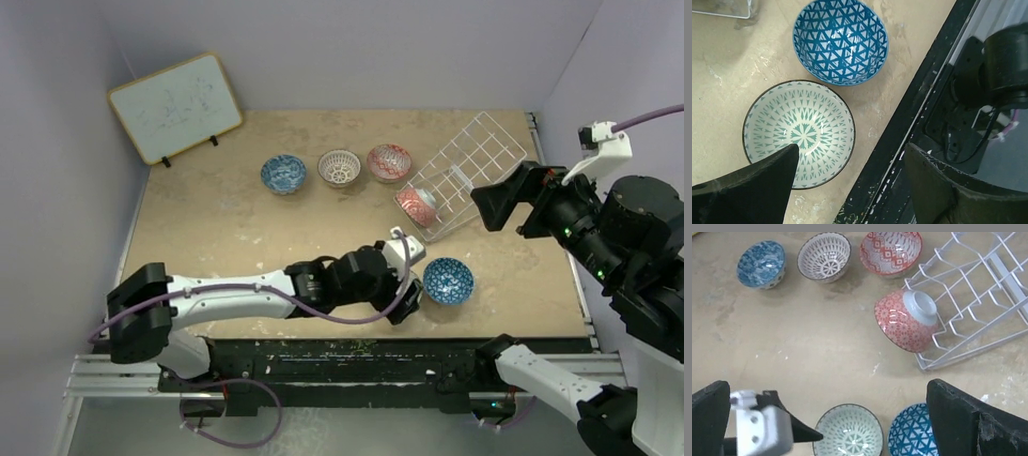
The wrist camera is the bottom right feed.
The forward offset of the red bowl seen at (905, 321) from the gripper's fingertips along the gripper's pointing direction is 27 centimeters.
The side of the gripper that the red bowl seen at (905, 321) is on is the right.
